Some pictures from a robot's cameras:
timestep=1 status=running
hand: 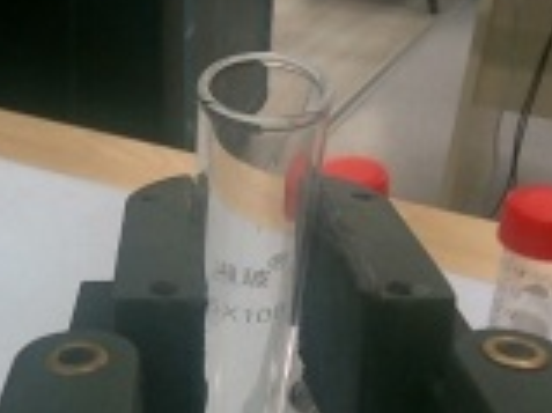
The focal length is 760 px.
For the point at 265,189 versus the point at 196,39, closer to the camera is the point at 265,189.
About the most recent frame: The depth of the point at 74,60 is one hundred forty-nine centimetres.
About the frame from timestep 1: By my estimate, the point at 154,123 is one hundred sixty-one centimetres from the camera.
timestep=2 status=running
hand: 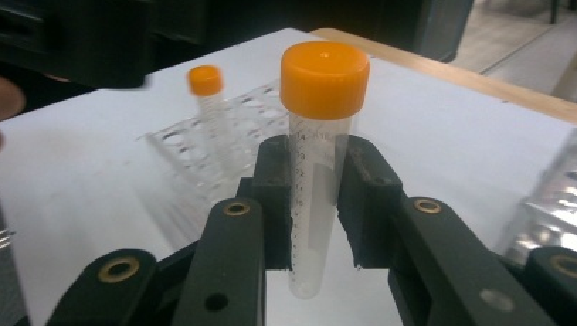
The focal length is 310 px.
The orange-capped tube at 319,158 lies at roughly eight centimetres from the camera.
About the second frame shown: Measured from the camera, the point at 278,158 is nine centimetres away.
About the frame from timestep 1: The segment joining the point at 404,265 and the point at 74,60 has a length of one hundred fifty centimetres.
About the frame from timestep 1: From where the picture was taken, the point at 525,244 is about nineteen centimetres away.
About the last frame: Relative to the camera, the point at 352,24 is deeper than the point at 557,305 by one hundred thirty-two centimetres.
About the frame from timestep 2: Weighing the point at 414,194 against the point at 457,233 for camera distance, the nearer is the point at 457,233.
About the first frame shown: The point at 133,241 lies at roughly nine centimetres from the camera.
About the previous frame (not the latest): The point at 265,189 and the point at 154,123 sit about one hundred fifty-six centimetres from each other.
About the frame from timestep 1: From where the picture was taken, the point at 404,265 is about eight centimetres away.
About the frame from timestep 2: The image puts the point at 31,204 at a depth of twenty-eight centimetres.
